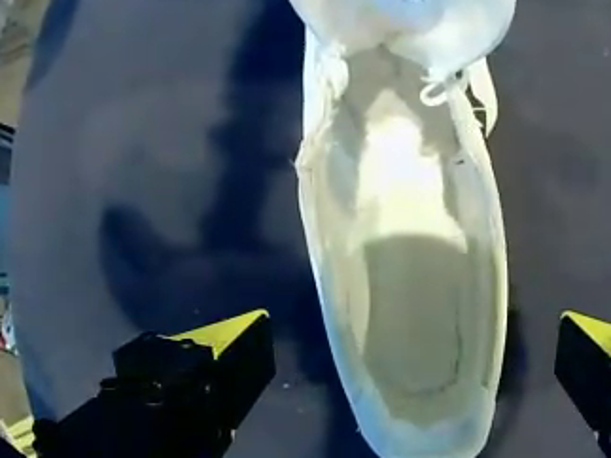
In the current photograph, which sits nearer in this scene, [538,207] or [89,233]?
[538,207]

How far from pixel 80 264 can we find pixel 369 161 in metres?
0.252

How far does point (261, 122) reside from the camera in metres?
0.258

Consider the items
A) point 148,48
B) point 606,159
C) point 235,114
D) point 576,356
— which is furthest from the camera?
point 148,48

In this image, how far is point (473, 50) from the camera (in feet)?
0.348

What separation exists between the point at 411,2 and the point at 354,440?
0.808 ft

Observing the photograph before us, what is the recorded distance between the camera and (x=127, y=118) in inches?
11.46

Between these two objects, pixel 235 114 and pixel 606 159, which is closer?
pixel 606 159

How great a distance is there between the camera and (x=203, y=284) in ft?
0.868

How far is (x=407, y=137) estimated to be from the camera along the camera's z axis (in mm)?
219

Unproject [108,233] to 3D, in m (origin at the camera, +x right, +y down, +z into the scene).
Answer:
(-0.158, 0.009, 0.290)

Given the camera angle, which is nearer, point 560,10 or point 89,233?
point 560,10

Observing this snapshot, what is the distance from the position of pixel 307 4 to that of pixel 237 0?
201mm

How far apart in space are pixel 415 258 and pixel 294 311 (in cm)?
8.2

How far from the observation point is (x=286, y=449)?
9.69 inches

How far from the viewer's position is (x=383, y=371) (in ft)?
0.734

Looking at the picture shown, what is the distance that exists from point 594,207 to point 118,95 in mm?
365

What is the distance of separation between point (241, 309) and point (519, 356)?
0.176 m

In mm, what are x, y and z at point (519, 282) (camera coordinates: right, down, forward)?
(124, 35, 211)

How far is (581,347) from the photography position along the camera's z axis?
81 mm

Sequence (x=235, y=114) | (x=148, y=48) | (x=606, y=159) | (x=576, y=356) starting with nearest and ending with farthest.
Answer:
(x=576, y=356) < (x=606, y=159) < (x=235, y=114) < (x=148, y=48)

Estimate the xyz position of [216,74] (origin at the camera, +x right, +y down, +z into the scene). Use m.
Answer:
(-0.069, -0.107, 0.270)

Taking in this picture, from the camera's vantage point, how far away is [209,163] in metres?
0.267
